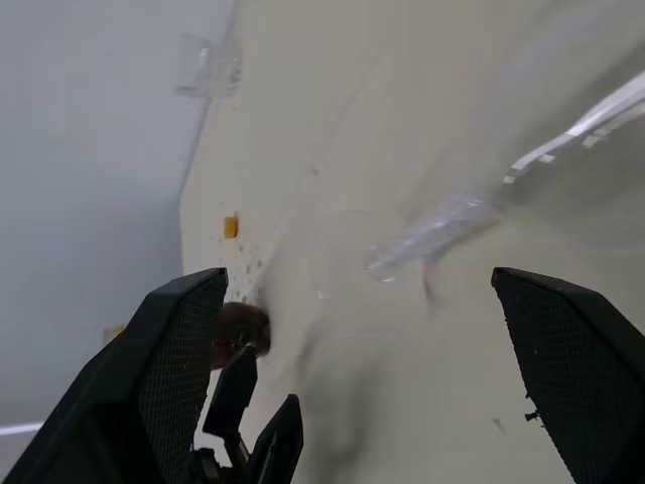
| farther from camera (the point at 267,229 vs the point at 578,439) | the point at 267,229 |
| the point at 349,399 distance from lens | 283 mm |
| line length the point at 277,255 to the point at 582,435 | 344 mm |
